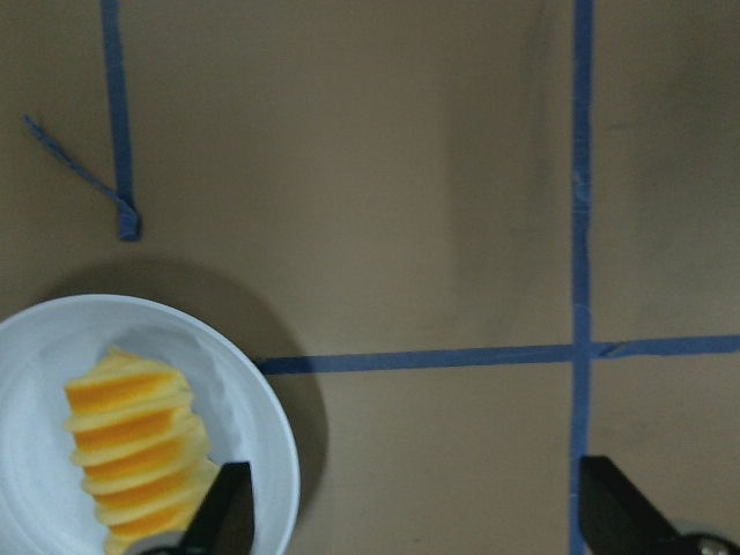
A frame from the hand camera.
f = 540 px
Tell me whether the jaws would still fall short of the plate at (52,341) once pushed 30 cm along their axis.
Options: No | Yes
No

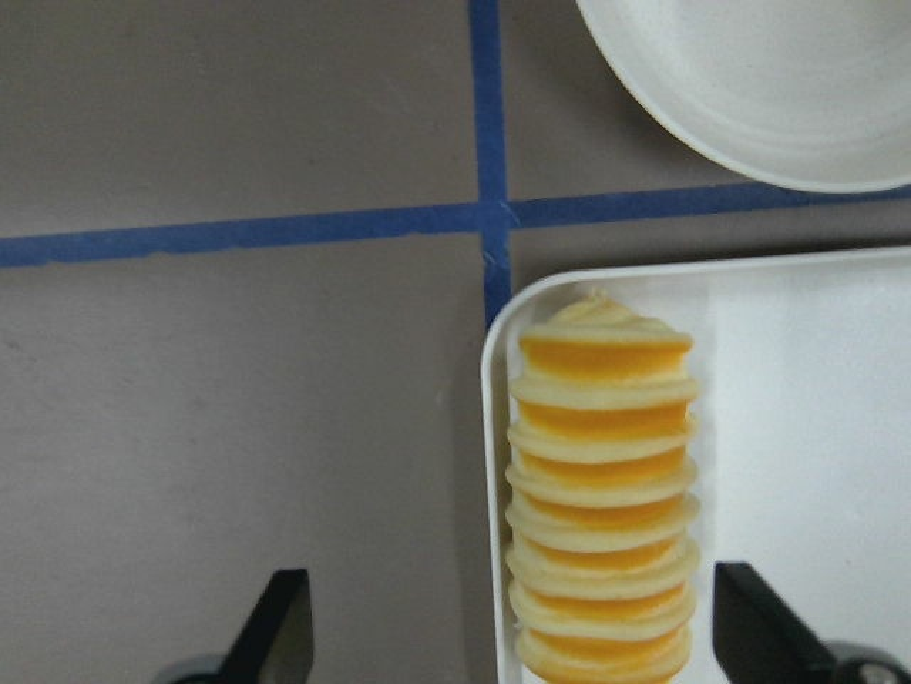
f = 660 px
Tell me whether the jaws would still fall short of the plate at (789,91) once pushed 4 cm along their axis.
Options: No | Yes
Yes

